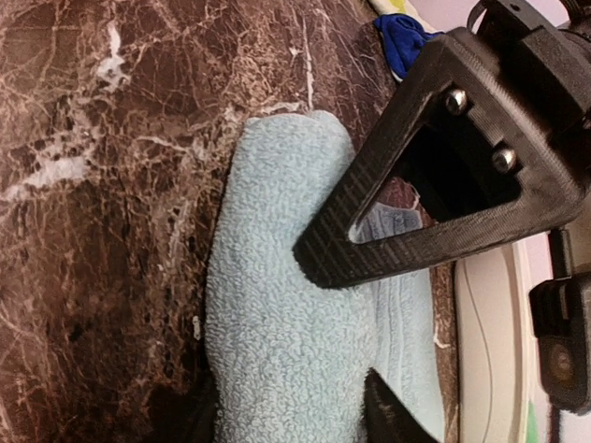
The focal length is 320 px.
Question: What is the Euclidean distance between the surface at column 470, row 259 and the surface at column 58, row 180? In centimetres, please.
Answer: Just about 34.4 cm.

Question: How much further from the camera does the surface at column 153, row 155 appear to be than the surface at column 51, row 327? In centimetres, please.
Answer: Close to 3.5 cm.

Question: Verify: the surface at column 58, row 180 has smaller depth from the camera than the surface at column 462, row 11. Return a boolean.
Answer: true

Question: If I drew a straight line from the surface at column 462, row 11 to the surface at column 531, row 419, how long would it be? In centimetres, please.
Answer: Around 64.6 cm.

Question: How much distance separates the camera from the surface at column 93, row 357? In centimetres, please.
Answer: Its depth is about 7.0 cm.

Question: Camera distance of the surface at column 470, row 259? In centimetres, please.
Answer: It's 30.2 cm away.

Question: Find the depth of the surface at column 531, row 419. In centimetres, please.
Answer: Close to 26.0 cm.

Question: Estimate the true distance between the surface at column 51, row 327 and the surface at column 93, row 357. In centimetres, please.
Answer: The distance is about 1.4 cm.

